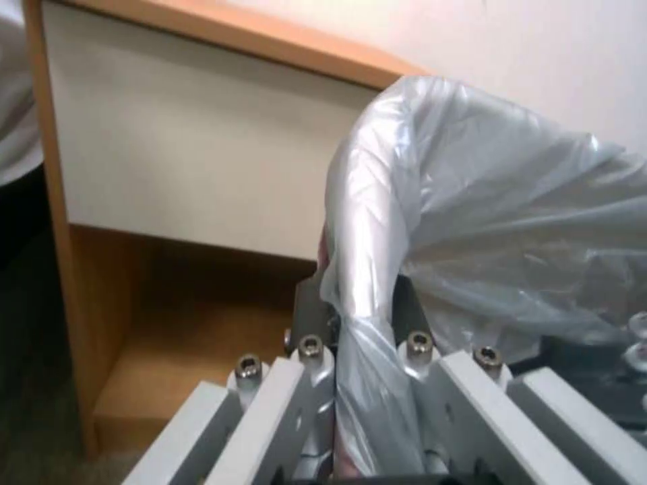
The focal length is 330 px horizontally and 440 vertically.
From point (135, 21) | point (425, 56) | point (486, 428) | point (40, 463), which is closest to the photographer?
point (486, 428)

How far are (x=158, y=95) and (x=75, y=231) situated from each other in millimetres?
152

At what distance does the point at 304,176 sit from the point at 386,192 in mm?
229

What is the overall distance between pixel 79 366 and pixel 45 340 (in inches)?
8.20

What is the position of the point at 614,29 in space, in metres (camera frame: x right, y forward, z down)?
(0.602, 0.675, -0.336)

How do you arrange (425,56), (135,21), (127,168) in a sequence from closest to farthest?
(135,21) → (127,168) → (425,56)

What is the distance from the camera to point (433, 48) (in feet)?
2.083

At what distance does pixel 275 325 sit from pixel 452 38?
53.6 centimetres

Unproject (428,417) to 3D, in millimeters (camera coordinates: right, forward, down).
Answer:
(30, 94, 37)

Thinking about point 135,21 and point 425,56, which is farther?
point 425,56

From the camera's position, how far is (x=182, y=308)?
23.00 inches

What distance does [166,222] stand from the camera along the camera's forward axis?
1.115 feet

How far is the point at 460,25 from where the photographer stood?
2.054 feet

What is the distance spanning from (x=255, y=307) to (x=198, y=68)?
40.0cm

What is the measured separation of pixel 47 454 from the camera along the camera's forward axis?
0.431m

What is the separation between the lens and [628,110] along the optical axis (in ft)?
2.460

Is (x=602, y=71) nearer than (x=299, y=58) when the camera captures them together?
No

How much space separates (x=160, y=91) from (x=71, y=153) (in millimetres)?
100

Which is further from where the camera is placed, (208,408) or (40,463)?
(40,463)

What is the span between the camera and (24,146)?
0.343 m

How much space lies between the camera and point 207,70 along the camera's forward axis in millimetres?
292

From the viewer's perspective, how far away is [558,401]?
0.078 meters

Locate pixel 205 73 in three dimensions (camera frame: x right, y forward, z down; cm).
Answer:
(-10.5, 29.3, -11.5)
